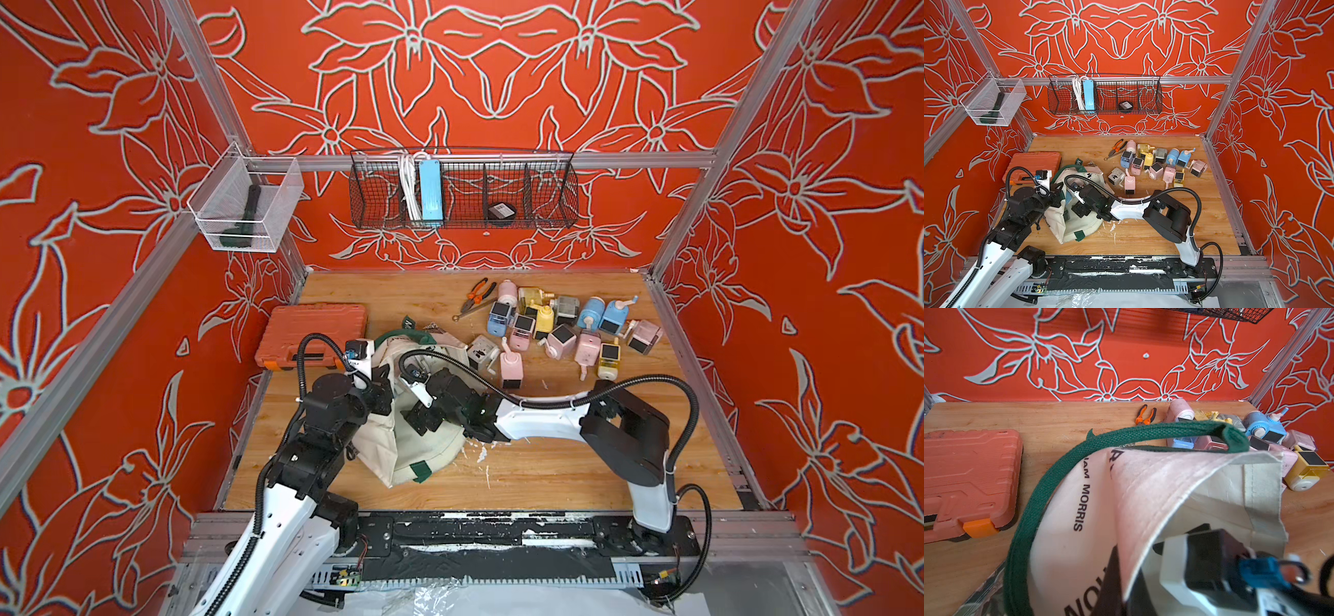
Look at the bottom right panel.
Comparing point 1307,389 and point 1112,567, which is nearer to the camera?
point 1112,567

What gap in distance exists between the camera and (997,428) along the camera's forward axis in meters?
0.416

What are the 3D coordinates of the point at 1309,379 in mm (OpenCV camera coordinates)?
(644, -279, 640)

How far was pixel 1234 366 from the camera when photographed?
661 mm

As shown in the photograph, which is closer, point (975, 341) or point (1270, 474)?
point (1270, 474)

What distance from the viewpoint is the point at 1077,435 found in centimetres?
44.9

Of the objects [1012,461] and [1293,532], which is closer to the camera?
[1012,461]

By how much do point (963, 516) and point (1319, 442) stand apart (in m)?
1.000

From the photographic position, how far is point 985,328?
1.251 feet

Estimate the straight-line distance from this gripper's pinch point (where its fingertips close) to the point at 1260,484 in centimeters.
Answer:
13.2

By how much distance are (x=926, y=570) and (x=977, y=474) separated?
0.134m

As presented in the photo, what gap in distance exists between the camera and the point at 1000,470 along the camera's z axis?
0.284 metres

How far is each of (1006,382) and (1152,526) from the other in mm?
586

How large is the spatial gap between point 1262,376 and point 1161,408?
486mm

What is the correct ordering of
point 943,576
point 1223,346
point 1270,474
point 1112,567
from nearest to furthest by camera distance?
point 1112,567
point 1270,474
point 943,576
point 1223,346

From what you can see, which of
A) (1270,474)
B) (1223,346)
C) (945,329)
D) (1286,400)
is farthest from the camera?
(1286,400)

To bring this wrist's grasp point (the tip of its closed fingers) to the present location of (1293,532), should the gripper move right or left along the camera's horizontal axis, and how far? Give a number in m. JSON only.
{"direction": "right", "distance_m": 0.355}

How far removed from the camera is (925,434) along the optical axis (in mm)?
294

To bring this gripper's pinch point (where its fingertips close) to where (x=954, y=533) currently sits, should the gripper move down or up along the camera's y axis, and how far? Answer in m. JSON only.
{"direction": "down", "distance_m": 0.047}

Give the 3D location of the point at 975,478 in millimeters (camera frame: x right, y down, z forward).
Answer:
(-249, 24, 268)

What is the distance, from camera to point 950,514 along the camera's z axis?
0.228 metres

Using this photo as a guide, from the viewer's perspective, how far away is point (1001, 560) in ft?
0.838

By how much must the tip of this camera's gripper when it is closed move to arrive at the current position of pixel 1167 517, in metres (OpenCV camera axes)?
(0.021, -0.025, -0.019)

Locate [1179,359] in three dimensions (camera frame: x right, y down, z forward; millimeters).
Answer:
(169, -321, 578)

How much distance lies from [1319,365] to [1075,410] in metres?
0.838

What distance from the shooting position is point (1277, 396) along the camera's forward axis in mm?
736

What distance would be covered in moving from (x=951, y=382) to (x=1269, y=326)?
98.8 cm
